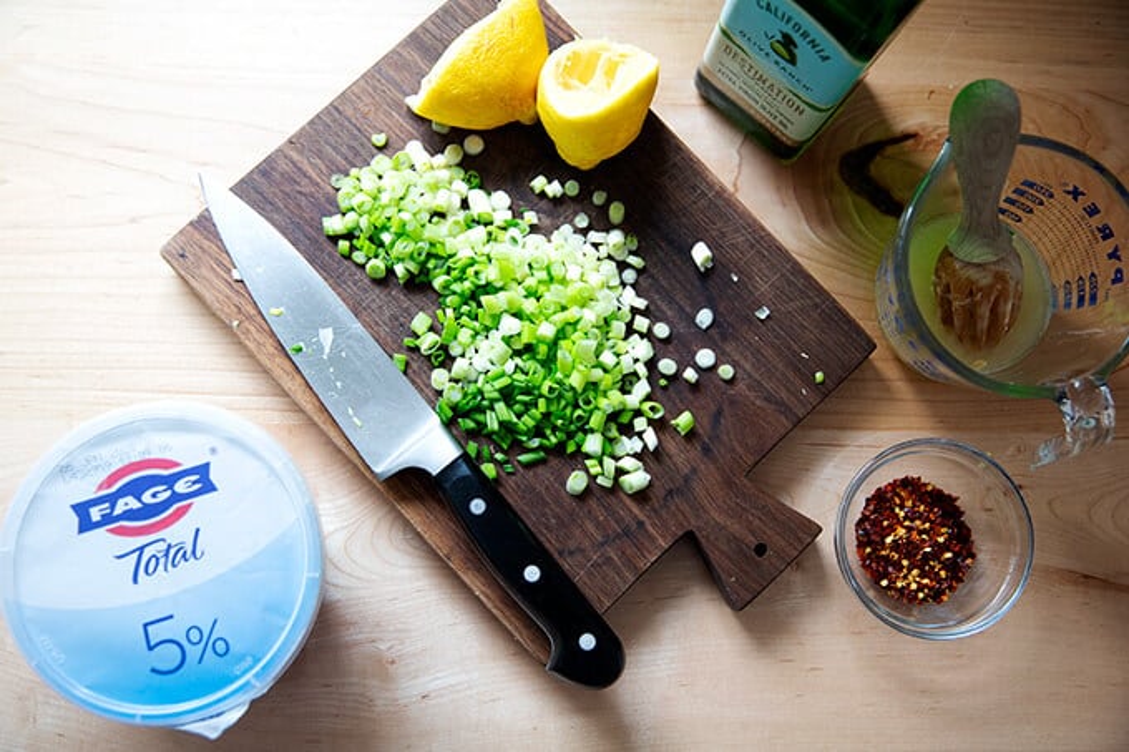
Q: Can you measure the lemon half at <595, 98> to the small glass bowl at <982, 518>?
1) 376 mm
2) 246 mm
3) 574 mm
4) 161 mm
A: 2
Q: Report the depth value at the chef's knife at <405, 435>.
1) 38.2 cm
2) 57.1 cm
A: 2
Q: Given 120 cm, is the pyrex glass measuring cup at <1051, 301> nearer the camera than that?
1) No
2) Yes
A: 2
